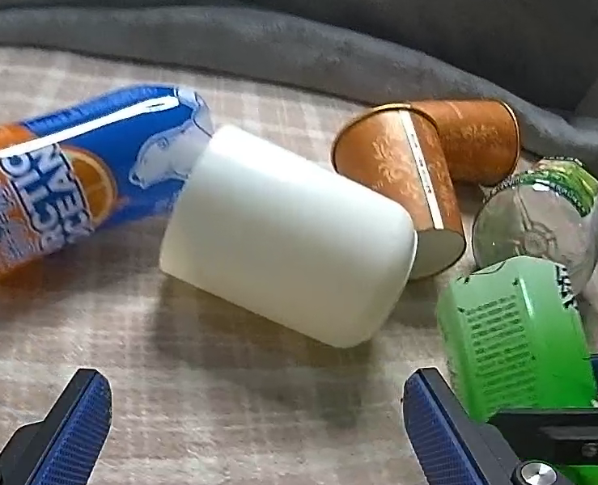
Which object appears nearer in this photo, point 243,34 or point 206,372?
point 206,372

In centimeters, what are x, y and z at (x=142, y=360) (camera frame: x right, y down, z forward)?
(-6.5, 4.9, 19.7)

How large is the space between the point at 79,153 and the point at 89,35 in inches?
7.87

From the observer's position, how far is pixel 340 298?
0.196m

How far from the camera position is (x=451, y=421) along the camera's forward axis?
0.095 m

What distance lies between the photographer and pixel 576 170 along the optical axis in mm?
306

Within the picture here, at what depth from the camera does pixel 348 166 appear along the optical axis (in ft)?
0.960

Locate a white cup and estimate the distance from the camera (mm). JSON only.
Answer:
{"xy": [286, 246], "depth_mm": 192}

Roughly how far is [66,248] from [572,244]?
27.5 centimetres

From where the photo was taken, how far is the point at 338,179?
214mm

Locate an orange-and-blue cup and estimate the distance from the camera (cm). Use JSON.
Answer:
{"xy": [74, 186], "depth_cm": 18.6}

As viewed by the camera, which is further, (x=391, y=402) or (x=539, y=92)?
(x=539, y=92)

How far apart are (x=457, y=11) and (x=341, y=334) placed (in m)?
0.364

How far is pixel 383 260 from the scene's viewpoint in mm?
194

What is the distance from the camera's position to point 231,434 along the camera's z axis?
18.9 cm

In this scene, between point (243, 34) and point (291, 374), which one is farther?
point (243, 34)

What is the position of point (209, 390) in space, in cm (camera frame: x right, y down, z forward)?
(-3.6, 6.2, 19.9)

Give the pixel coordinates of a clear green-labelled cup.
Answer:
(538, 223)

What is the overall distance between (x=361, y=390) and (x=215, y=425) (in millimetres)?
72

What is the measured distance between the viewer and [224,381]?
20.4 centimetres
